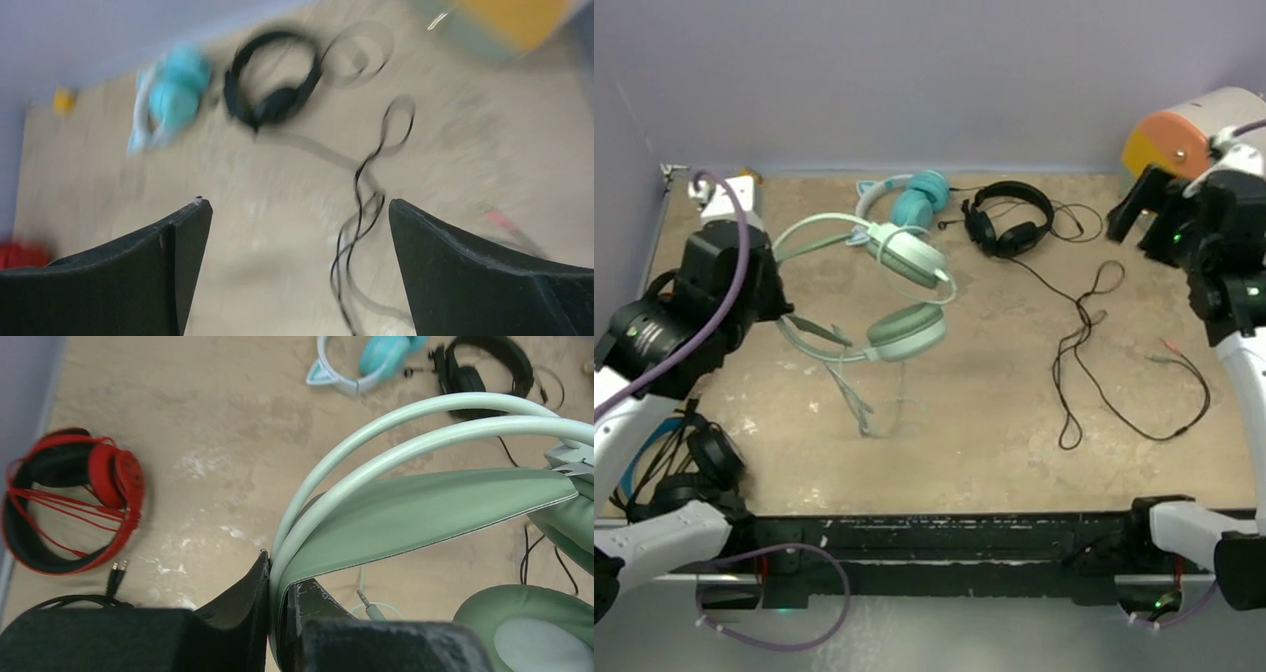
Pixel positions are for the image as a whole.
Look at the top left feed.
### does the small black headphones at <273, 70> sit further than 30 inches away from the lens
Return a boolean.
false

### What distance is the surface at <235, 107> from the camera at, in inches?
approximately 18.9 inches

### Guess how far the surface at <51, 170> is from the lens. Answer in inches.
approximately 27.6 inches

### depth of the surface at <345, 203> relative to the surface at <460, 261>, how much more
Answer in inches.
approximately 14.7 inches

